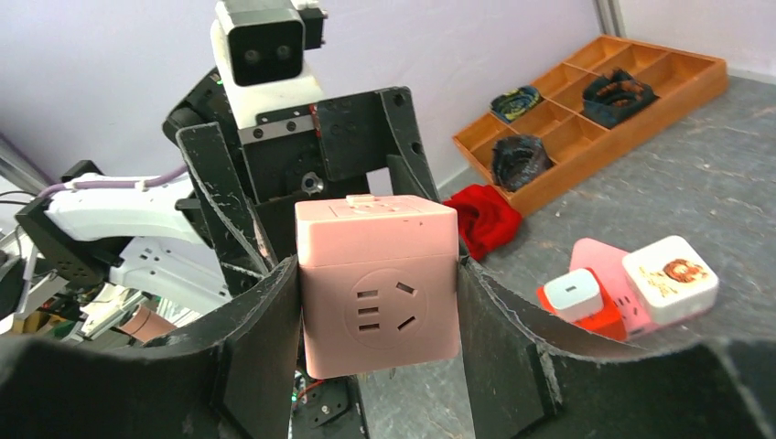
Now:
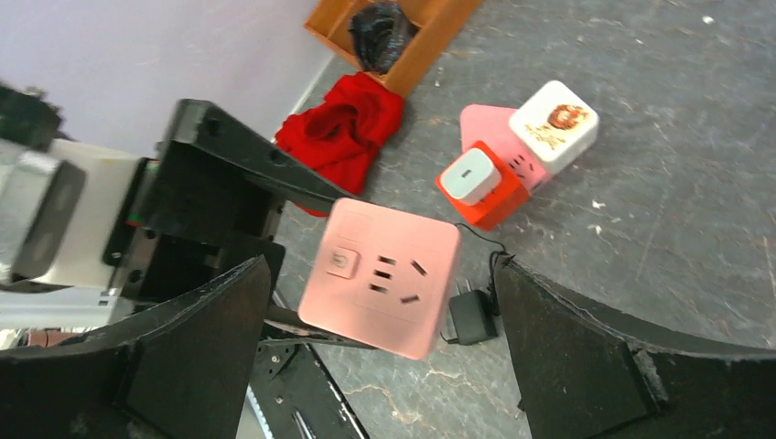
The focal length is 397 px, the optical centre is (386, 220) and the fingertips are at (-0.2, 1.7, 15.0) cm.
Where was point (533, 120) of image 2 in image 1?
[648, 265]
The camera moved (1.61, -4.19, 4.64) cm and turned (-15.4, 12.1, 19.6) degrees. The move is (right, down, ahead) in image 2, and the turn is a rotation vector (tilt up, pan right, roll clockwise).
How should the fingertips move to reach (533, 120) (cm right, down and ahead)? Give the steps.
Same point in image 1: (648, 265)
Lens distortion: small
Corrected for the turn = (648, 265) rotated by (15.4, -12.1, -19.6) degrees = (531, 89)
Parallax in y = 89 − 120 = -31 px
Pixels from centre = 89 − 220 = -131 px
Depth = (focal length × move down − pixels from centre × move ahead) / parallax = (397 × (-4.19) − (-131) × 4.64) / (-31) = (-1663.43 − (-607.84)) / (-31) = -1055.59 / (-31) = 34.1 cm
Right of the camera ≈ 12.8 cm
Down from the camera ≈ -8.8 cm
Offset = (right, down, depth) − fingertips = (12.8, -8.8, 34.1) − (-0.2, 1.7, 15.0) = (13.0, -10.5, 19.1) cm
Between the fingers? no
